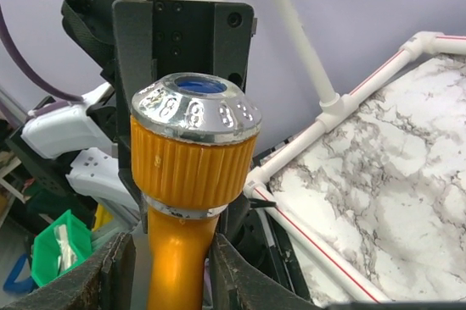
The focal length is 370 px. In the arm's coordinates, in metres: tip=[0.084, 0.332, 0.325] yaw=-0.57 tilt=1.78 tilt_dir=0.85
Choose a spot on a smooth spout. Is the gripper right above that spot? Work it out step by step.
Smooth spout: pixel (176, 285)
Where the gripper would land: below the picture
Error right in the picture ≈ 0.012 m
Error up in the picture ≈ -0.039 m, after correcting for the viewing angle (in raw pixels, the point is above the landing spot)
Picture right, in the arm's axes = (cos(yaw), sin(yaw)) = (cos(-0.57), sin(-0.57)) = (0.842, -0.540)
Picture up, in the arm's axes = (-sin(yaw), cos(yaw)) = (0.540, 0.842)
Move = error right × picture right + error up × picture up = 0.012 × (0.842, -0.540) + (-0.039) × (0.540, 0.842) = (-0.011, -0.039) m
Goal = tip + move = (0.084, 0.332) + (-0.011, -0.039) = (0.073, 0.293) m
Distance to move = √((-0.011)² + (-0.039)²) = 0.041 m
Lined up (within 0.02 m)? 0.041 ≥ 0.02, so no
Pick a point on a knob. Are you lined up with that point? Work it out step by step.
Knob: pixel (196, 107)
Where the gripper would land: below the picture
Error right in the picture ≈ 0.045 m
Error up in the picture ≈ -0.024 m, after correcting for the viewing angle (in raw pixels, the point is above the landing spot)
Picture right, in the arm's axes = (cos(yaw), sin(yaw)) = (cos(-0.57), sin(-0.57)) = (0.842, -0.540)
Picture up, in the arm's axes = (-sin(yaw), cos(yaw)) = (0.540, 0.842)
Move = error right × picture right + error up × picture up = 0.045 × (0.842, -0.540) + (-0.024) × (0.540, 0.842) = (0.025, -0.045) m
Goal = tip + move = (0.084, 0.332) + (0.025, -0.045) = (0.109, 0.287) m
Distance to move = √(0.025² + (-0.045)²) = 0.051 m
Lined up (within 0.02 m)? 0.051 ≥ 0.02, so no
